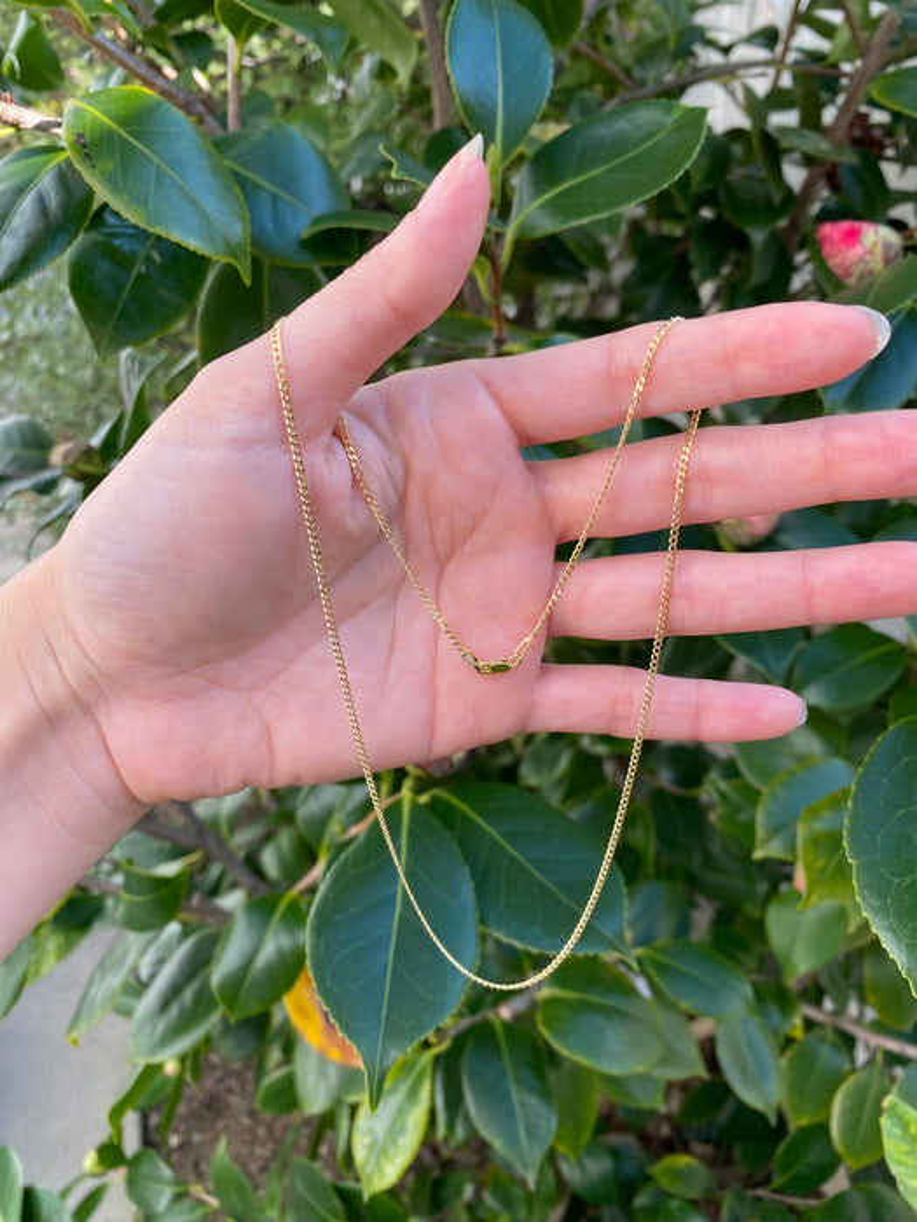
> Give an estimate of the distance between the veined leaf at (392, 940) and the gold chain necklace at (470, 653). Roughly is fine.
about 7 centimeters
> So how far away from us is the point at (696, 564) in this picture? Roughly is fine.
about 29 centimeters
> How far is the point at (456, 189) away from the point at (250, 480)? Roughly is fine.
about 7 centimeters
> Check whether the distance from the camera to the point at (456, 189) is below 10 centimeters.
no
